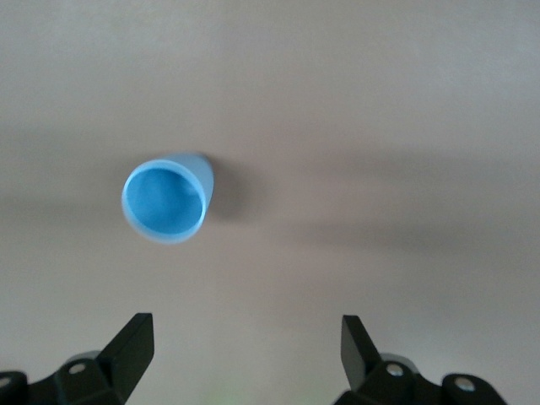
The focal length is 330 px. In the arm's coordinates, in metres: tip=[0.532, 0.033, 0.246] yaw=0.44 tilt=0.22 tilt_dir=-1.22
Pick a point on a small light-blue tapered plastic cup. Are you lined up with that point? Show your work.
Small light-blue tapered plastic cup: pixel (167, 191)
Spot straight below the gripper: (264, 185)
Error right in the picture ≈ -0.117 m
Error up in the picture ≈ -0.004 m
Picture right, in the arm's axes = (cos(yaw), sin(yaw)) = (cos(0.44), sin(0.44)) = (0.905, 0.426)
Picture up, in the arm's axes = (-sin(yaw), cos(yaw)) = (-0.426, 0.905)
Move = error right × picture right + error up × picture up = -0.117 × (0.905, 0.426) + (-0.004) × (-0.426, 0.905) = (-0.104, -0.053) m
New position = tip + move = (0.532, 0.033) + (-0.104, -0.053) = (0.428, -0.020) m
Length of the move = √((-0.104)² + (-0.053)²) = 0.117 m
Lined up (within 0.02 m)? 0.117 ≥ 0.02, so no
